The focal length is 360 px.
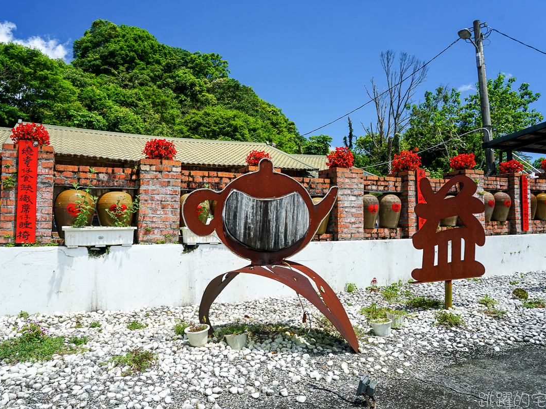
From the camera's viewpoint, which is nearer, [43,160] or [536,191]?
[43,160]

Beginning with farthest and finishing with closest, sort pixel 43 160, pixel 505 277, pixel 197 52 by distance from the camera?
1. pixel 197 52
2. pixel 505 277
3. pixel 43 160

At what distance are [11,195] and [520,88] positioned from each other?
2305cm

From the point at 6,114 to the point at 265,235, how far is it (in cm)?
1918

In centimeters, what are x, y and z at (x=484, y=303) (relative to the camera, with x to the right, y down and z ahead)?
(288, 135, 496)

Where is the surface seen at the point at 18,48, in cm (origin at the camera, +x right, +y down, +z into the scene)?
(-1312, -806, 1783)

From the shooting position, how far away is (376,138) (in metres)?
22.9

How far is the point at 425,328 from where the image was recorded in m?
4.04

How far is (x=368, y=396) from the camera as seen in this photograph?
7.98 ft

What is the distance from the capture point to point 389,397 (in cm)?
254

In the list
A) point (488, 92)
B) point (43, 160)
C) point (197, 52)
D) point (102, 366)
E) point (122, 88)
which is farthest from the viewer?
point (197, 52)

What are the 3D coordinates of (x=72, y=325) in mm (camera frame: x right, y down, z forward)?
(-2161, 1309, 3747)

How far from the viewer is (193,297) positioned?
466 cm

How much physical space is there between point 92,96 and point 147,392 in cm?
2072

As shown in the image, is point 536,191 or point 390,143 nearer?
point 536,191

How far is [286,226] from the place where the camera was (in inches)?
138

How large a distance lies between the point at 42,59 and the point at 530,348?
2265 cm

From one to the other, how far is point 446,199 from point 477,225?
20.6 inches

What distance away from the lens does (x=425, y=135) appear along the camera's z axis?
821 inches

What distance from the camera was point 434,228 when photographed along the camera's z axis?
182 inches

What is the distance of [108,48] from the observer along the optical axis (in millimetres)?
26351

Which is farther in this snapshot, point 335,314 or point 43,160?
point 43,160

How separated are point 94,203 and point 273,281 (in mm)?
2651
